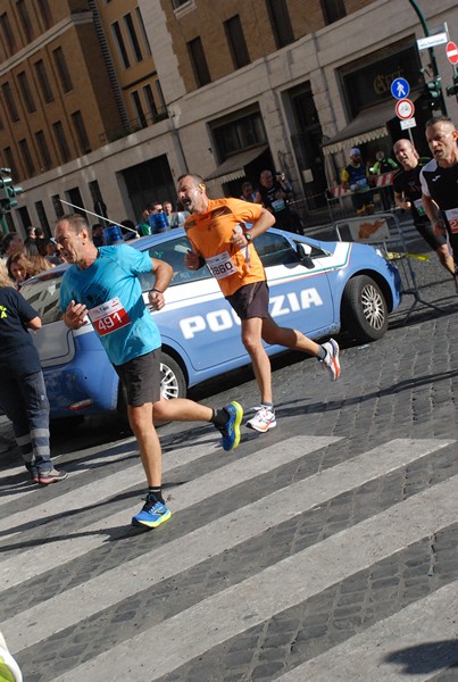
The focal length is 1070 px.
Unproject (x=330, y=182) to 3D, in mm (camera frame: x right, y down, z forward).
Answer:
(3254, -5101, 34438)

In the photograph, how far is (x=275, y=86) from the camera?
3566cm

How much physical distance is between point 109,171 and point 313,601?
148 feet

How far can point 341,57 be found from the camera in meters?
32.6

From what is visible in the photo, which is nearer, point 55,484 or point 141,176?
point 55,484

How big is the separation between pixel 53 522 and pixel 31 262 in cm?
476

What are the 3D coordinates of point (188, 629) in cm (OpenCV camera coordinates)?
(-17, 122, 453)

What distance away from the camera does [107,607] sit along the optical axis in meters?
5.06

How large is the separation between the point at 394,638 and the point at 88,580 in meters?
2.12

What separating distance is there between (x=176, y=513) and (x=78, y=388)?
8.61ft

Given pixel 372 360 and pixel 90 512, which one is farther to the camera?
pixel 372 360

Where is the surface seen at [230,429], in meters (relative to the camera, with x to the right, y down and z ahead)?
(0.01, 0.58, 7.07)

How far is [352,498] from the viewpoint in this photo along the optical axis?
5.67 meters

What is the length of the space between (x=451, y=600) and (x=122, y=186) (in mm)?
45125

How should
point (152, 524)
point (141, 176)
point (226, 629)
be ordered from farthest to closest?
point (141, 176) → point (152, 524) → point (226, 629)

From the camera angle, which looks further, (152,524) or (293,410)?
(293,410)

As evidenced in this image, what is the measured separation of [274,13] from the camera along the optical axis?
117 ft

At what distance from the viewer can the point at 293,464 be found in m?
6.71

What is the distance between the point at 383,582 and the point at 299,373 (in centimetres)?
568

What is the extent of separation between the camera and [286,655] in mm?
4027

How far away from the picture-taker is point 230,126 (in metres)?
39.5

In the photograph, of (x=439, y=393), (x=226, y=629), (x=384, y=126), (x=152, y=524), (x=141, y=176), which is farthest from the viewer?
(x=141, y=176)

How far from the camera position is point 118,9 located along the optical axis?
154ft
